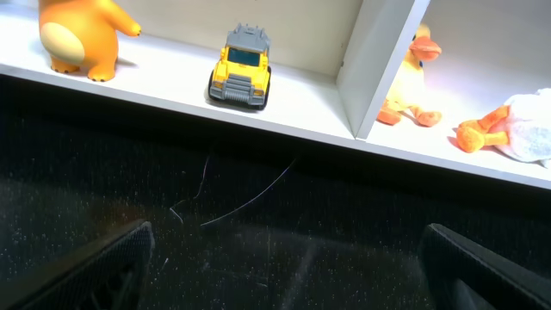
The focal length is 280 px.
After rotating the picture a whole turn, is the orange toy at 81,22 on the right or left of the yellow duck plush at 405,99?

Left.

To crop this photo so the yellow truck at 242,72 is cut out but the white duck plush at 513,129 stays in, which side should be trimmed: left or right?

Left.

If crop_x is updated from the white duck plush at 513,129's center x to the yellow truck at 242,72's center x, does the crop move toward the right or left?

Left.

Pulling the orange toy at 81,22 toward the side edge of the photo it's closest to: left or right?

Left.

